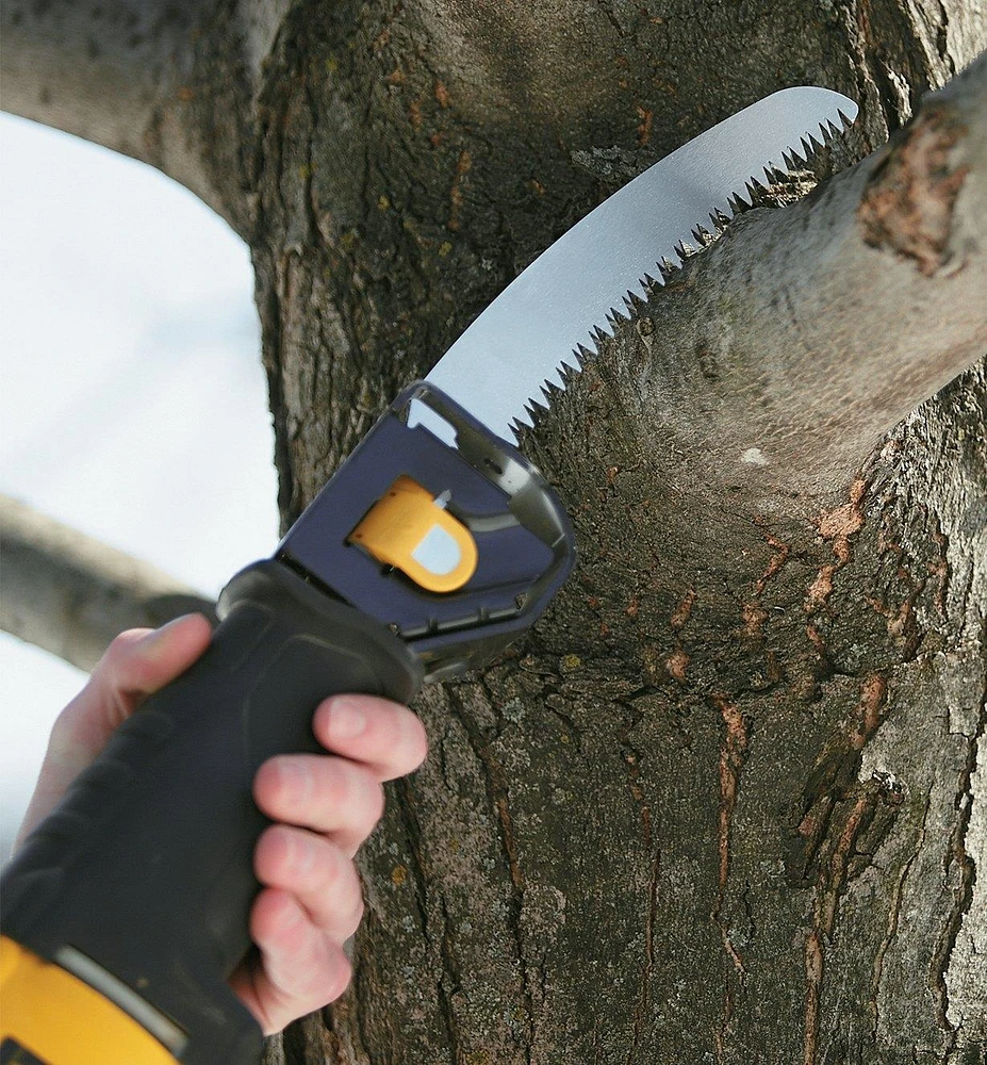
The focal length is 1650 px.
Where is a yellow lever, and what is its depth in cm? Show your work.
Position in the image: (418, 538)
Edges: (374, 505), (471, 576)
Size in the image = √((471 - 374)² + (576 - 505)²) = 120 px
Real size ≈ 3.6 cm
Depth = focal length · real size / size in the image = 1650 · 3.6 / 120 = 49.5 cm
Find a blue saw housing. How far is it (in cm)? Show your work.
Position in the image: (475, 501)
Edges: (339, 471), (547, 603)
Size in the image = √((547 - 339)² + (603 - 471)²) = 246 px
Real size ≈ 7.4 cm
Depth = focal length · real size / size in the image = 1650 · 7.4 / 246 = 49.6 cm
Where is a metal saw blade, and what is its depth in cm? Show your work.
Position in the image: (620, 256)
Edges: (422, 422), (827, 89)
Size in the image = √((827 - 422)² + (422 - 89)²) = 524 px
Real size ≈ 16.7 cm
Depth = focal length · real size / size in the image = 1650 · 16.7 / 524 = 52.6 cm
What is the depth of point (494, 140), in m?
0.57
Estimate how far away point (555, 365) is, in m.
0.53
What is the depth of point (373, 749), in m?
0.48
